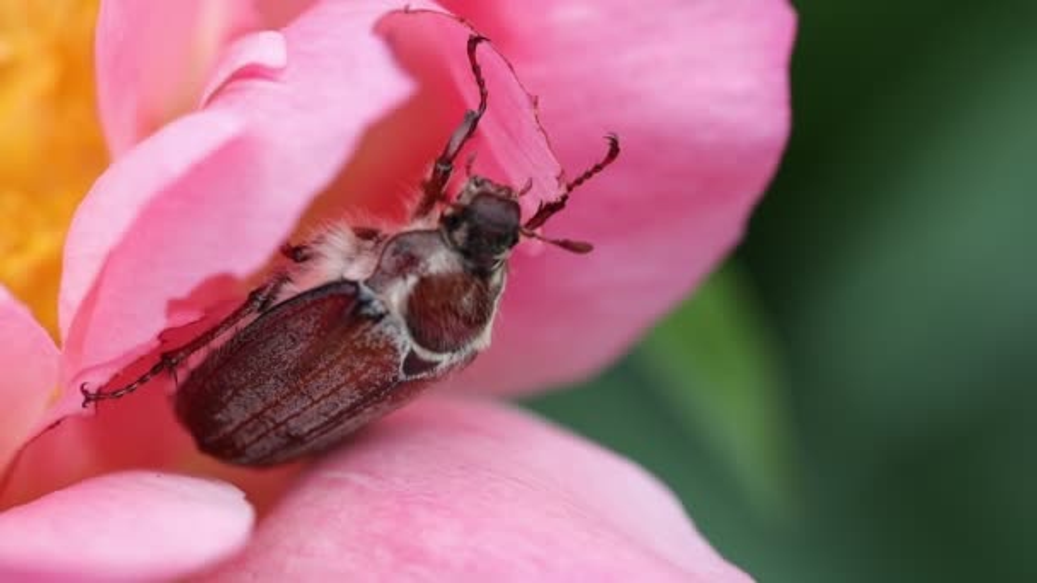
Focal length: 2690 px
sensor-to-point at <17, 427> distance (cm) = 17.0
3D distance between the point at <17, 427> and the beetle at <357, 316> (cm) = 2.3
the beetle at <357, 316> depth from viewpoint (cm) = 17.5
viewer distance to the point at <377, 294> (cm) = 17.7
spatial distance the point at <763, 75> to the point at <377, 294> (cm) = 3.4
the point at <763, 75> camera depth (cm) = 19.1
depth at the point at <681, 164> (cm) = 19.4
